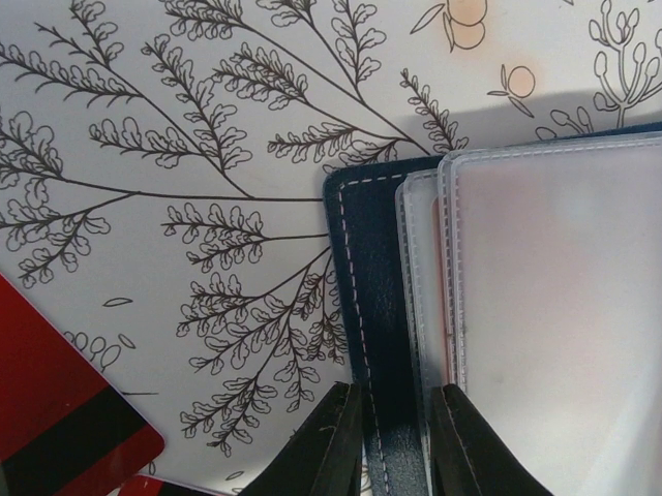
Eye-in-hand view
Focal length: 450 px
Am I, at my fingertips, closer than 3 cm to the red credit card @ (51, 436)? Answer: no
